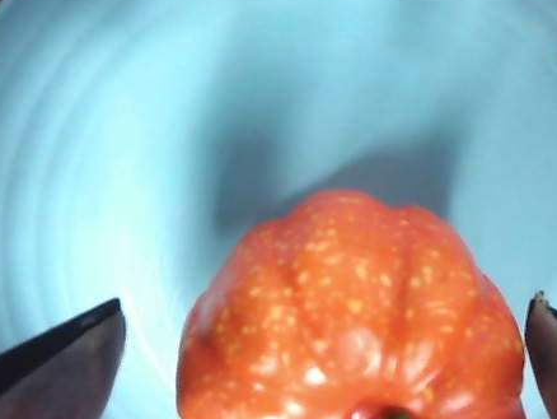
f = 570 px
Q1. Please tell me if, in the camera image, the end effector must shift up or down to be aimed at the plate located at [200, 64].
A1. Up

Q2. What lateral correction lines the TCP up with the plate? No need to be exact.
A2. Left: 3 centimetres

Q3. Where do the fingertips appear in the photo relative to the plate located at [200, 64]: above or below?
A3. Below

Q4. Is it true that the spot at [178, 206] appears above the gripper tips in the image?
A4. Yes

